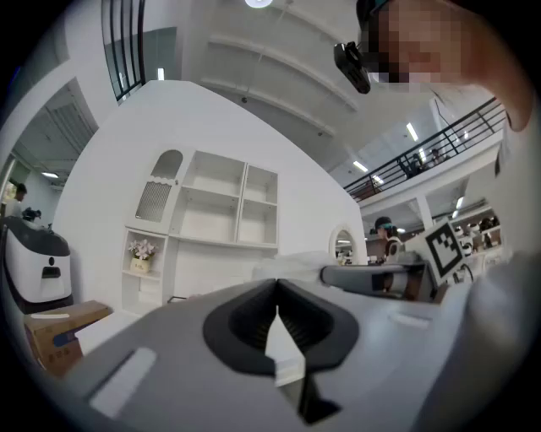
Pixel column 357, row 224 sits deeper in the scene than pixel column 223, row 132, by 57 centimeters.
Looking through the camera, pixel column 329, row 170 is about 511 centimeters away.
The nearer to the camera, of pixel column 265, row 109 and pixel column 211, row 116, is pixel column 211, row 116.
